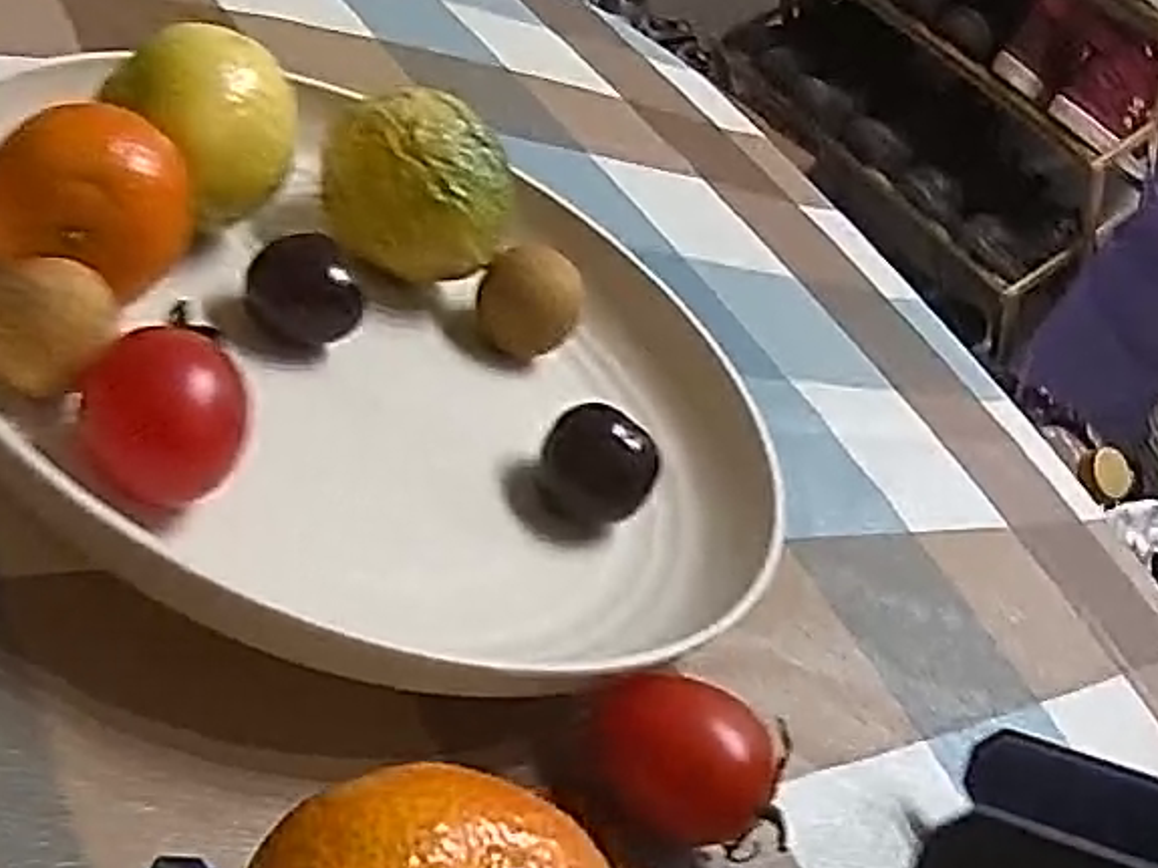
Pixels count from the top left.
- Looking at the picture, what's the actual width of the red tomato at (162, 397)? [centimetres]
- 2.9 centimetres
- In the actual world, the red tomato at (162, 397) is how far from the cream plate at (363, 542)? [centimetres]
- 5.3 centimetres
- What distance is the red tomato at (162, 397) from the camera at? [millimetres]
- 199 millimetres
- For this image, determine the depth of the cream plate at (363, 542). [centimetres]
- 23.4 centimetres
